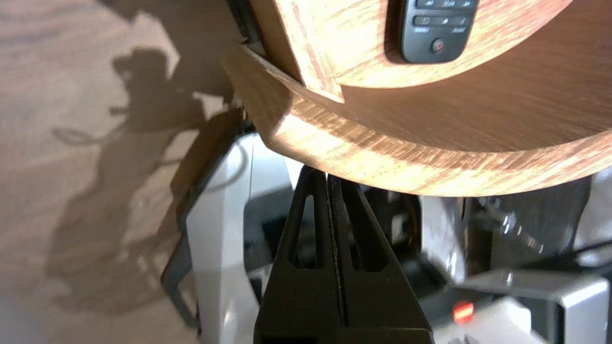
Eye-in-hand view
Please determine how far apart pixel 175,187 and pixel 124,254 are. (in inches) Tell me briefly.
The direct distance between pixel 175,187 and pixel 124,254 works out to 8.2 inches.
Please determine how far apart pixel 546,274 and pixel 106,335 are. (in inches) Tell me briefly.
The direct distance between pixel 546,274 and pixel 106,335 works out to 37.7 inches.
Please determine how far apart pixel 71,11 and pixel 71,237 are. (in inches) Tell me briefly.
The direct distance between pixel 71,11 and pixel 71,237 works out to 17.7 inches.
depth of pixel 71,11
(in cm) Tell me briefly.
The distance between the lens and pixel 71,11 is 54.1 centimetres.
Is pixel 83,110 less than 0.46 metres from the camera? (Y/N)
N.
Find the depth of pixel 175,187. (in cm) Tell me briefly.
Pixel 175,187 sits 71.8 centimetres from the camera.
